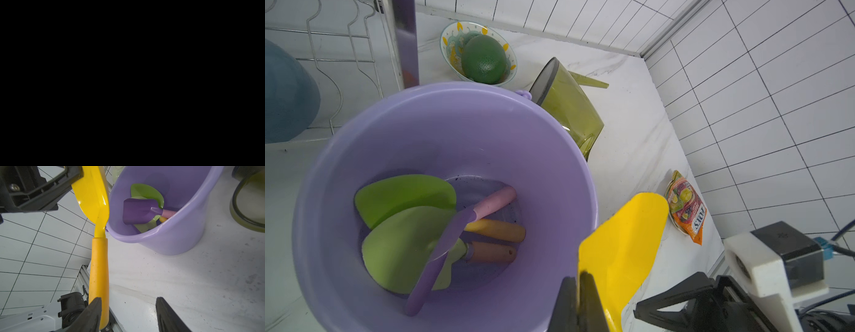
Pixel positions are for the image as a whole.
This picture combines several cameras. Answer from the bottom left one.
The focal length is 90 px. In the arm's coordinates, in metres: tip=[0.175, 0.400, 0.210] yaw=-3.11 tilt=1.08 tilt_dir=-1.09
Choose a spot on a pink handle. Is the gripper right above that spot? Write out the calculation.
Pink handle: pixel (168, 214)
Going straight down, the gripper lands at: (178, 300)
Error right in the image: about 0.035 m, after correcting for the viewing angle (in raw pixels, the point is left of the landing spot)
Error up in the image: about 0.184 m
Image right, in the arm's axes = (cos(yaw), sin(yaw)) = (cos(-3.11), sin(-3.11)) = (-1.000, -0.032)
Image up, in the arm's axes = (-sin(yaw), cos(yaw)) = (0.032, -1.000)
Move = error right * image right + error up * image up = 0.035 * (-1.000, -0.032) + 0.184 * (0.032, -1.000) = (-0.029, -0.185) m
Goal = tip + move = (0.175, 0.400) + (-0.029, -0.185) = (0.146, 0.215) m
Distance to move = sqrt((-0.029)^2 + (-0.185)^2) = 0.187 m
Lined up (within 0.02 m)? 0.187 >= 0.02, so no
